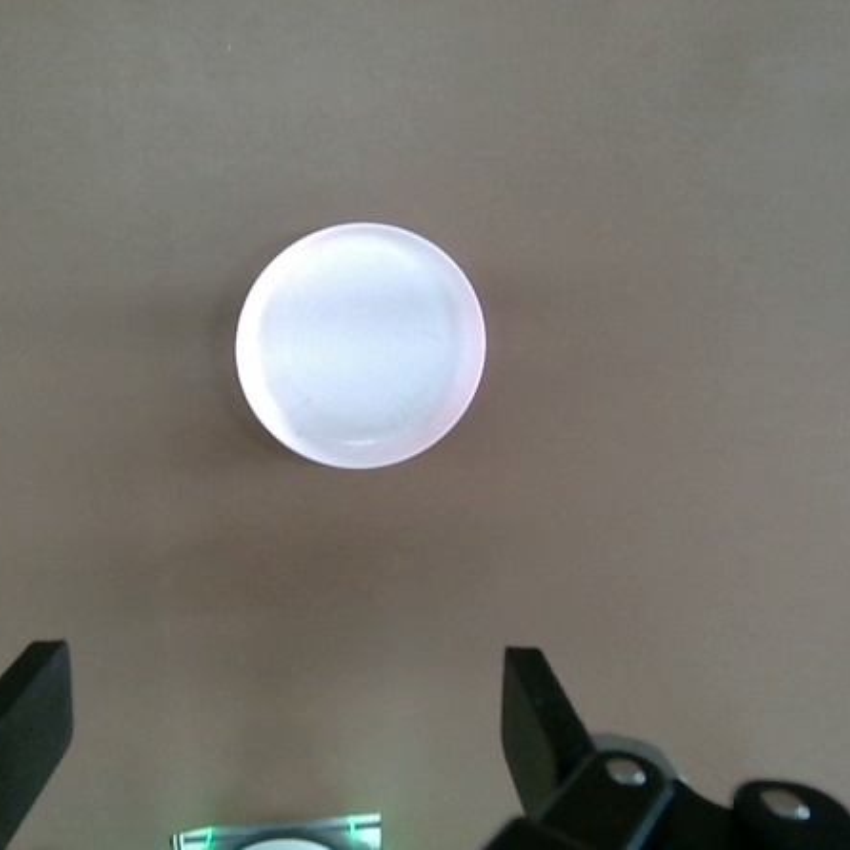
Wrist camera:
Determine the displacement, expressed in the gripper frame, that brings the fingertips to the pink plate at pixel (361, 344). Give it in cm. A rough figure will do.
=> Right by 3 centimetres, then up by 5 centimetres, then forward by 41 centimetres.
